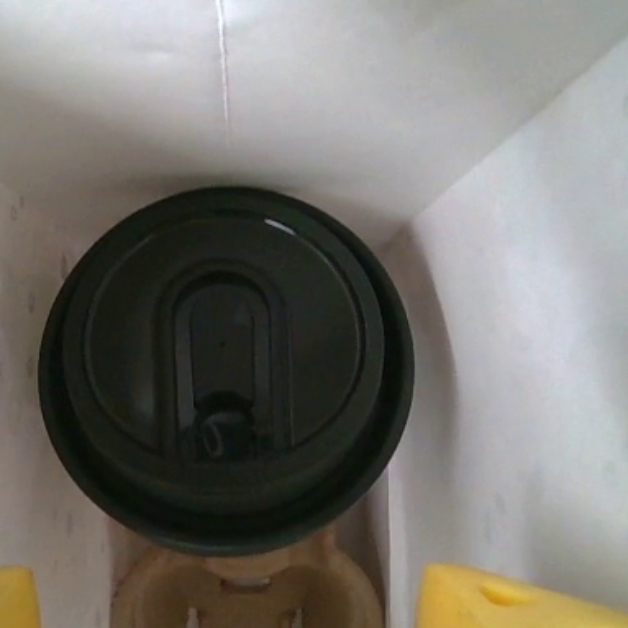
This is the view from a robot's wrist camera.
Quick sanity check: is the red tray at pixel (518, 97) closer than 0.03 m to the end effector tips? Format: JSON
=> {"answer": null}
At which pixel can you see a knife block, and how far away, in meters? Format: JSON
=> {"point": null, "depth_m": null}
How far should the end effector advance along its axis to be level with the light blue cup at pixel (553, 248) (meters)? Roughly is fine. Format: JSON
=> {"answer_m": null}
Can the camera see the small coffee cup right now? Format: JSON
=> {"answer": true}
